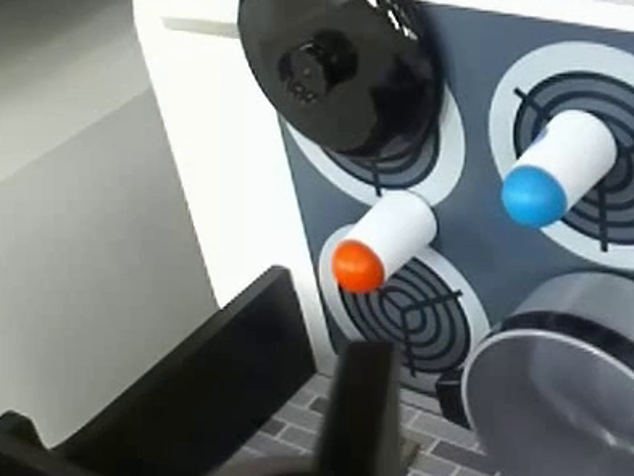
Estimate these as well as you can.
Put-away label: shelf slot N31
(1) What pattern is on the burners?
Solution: The burners have dark concentric rings crossed by straight lines.
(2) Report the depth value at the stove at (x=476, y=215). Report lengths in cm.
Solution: 60.0 cm.
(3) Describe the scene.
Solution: A toy-like stovetop with ringed burners is seen from above at a tilt. Two white shakers, one with an orange top and one with a blue top, sit on burners, along with a black lid and a grey pot. Dark gripper parts show at the lower left, above a grey brick-patterned surface.
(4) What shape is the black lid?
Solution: The black lid is round, with a knob in the middle.
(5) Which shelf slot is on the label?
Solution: The label says shelf slot N31.
